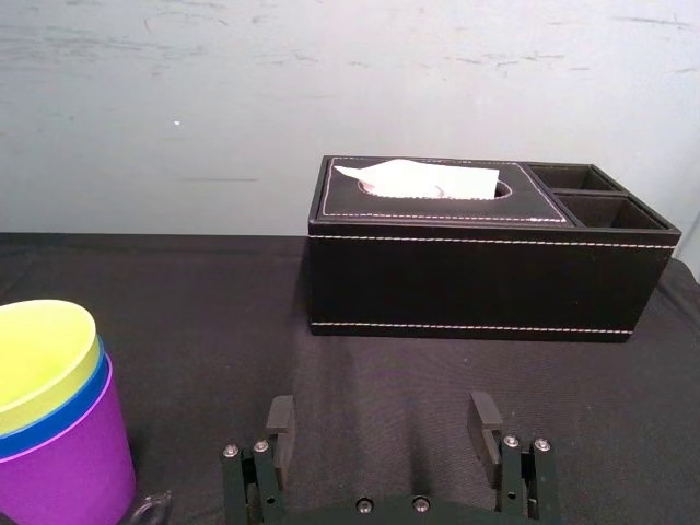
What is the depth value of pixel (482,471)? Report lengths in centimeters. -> 23.6
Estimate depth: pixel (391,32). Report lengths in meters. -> 0.571
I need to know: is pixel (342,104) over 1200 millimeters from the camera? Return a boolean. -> False
